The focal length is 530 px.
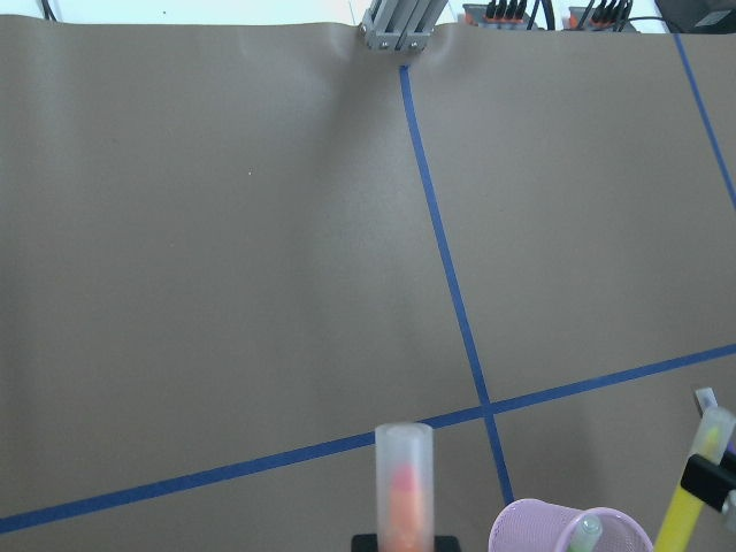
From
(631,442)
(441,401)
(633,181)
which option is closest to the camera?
(441,401)

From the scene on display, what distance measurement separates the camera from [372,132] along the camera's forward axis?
20.70 inches

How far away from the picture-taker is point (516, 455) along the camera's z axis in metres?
0.482

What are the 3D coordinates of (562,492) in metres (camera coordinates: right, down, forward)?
(0.177, 0.195, 0.485)

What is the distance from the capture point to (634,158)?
614mm

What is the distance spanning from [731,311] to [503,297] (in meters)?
0.288

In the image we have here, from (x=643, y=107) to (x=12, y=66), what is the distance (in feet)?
2.161

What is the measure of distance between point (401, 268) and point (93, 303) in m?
0.261

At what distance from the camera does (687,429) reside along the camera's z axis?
1.769 feet

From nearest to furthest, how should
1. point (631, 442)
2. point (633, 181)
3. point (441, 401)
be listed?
point (441, 401) < point (631, 442) < point (633, 181)

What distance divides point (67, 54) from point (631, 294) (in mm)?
588

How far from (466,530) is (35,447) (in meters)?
0.343

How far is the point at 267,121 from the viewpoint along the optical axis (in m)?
0.498

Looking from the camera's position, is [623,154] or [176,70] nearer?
[176,70]

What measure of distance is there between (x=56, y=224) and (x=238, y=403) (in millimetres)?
203

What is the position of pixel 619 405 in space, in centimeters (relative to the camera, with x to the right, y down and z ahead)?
(24.7, 12.5, 52.5)

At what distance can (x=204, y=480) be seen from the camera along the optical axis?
0.407 meters

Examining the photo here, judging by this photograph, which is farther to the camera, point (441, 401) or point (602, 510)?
point (441, 401)

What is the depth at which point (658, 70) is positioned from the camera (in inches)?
26.08

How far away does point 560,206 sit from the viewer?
0.568 metres

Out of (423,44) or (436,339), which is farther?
(423,44)

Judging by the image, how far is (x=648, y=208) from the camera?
0.600 metres

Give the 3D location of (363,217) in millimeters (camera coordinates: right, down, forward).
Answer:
(-4, -57, 500)
